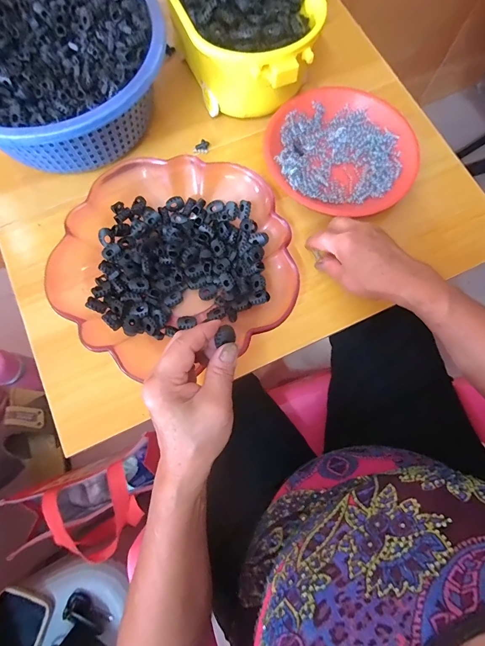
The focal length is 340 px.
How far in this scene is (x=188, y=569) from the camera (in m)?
0.263

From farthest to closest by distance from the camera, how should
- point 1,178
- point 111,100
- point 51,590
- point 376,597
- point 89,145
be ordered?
point 51,590, point 1,178, point 89,145, point 111,100, point 376,597

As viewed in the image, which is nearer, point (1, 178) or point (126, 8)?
point (126, 8)

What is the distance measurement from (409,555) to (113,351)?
28.0 cm

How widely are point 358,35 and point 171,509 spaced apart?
0.685 metres

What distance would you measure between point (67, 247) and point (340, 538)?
370mm

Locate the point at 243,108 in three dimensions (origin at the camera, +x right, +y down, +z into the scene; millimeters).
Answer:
(2, -279, 440)

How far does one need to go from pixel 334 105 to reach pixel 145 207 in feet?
0.969

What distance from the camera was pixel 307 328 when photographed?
400mm

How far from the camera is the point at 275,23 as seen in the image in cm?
40.5

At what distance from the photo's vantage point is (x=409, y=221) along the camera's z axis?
45.7cm

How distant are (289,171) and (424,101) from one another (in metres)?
1.111

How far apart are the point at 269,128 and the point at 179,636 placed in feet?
1.730

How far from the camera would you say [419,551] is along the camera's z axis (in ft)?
0.706

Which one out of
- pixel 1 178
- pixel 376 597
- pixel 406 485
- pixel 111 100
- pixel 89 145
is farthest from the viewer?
pixel 1 178

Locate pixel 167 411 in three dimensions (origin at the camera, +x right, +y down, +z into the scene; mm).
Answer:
(-53, 63, 239)

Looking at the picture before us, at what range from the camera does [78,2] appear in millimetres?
384

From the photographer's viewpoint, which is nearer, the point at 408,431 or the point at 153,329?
the point at 153,329

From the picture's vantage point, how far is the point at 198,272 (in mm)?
386

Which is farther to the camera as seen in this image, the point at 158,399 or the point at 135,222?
the point at 135,222

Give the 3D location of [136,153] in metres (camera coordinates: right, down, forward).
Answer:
(-0.156, -0.249, 0.497)

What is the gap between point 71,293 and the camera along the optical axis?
35.5cm

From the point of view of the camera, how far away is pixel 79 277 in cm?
36.6
